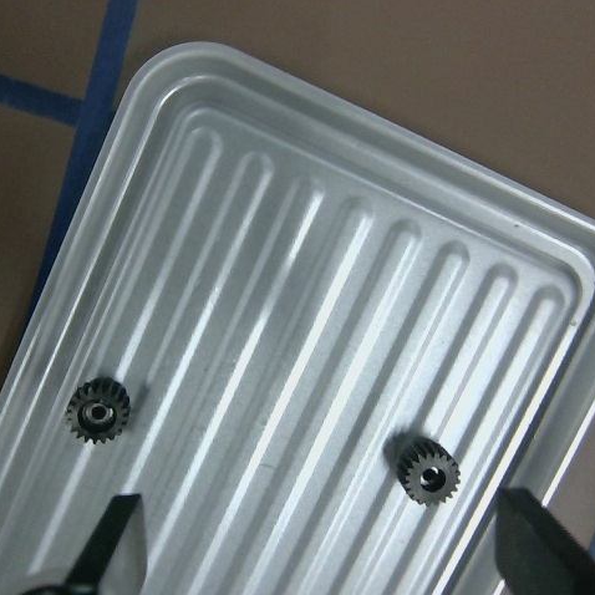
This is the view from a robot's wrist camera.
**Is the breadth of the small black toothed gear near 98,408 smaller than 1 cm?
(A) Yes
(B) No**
(B)

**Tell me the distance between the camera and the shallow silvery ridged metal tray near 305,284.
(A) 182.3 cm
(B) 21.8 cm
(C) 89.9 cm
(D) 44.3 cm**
(B)

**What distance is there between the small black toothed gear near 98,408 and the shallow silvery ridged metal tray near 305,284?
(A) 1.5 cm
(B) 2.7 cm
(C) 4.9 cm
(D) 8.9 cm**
(D)

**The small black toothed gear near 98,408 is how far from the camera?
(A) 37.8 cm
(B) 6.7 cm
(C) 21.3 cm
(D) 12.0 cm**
(C)

